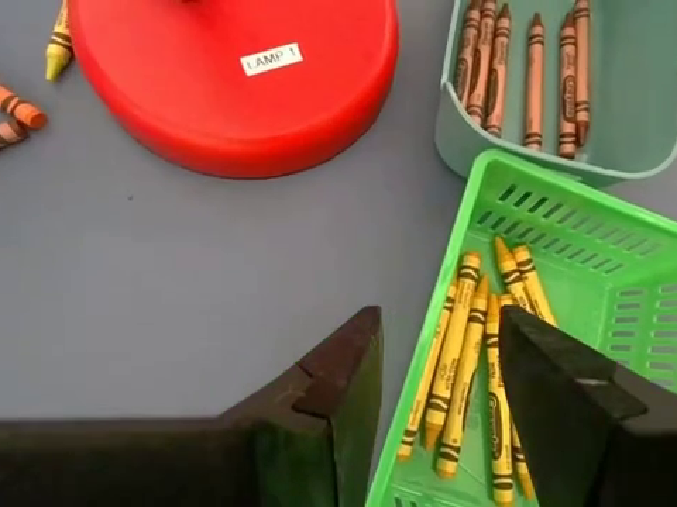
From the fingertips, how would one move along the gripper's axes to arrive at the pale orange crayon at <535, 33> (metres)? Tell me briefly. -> Estimate: 0.063 meters right, 0.081 meters up and 0.183 meters forward.
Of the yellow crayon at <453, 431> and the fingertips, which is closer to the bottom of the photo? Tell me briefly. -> The yellow crayon at <453, 431> is closer to the bottom edge than the fingertips.
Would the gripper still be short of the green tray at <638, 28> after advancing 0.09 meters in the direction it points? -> yes
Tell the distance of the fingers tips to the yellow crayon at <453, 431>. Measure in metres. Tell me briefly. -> Around 0.107 meters to the yellow crayon at <453, 431>.
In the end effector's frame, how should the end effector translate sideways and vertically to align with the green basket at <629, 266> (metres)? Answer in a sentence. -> To center the green basket at <629, 266> on the tool axis, the gripper moves 0.098 meters right and 0.026 meters down.
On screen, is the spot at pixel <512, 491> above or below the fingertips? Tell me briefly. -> In the image, the spot at pixel <512, 491> is below the fingertips.
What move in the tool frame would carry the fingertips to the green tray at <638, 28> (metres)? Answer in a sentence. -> The fingertips will meet the green tray at <638, 28> after a gripper-frame move of 0.111 meters right, 0.082 meters up and 0.165 meters forward.
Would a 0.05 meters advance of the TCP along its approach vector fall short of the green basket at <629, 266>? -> yes
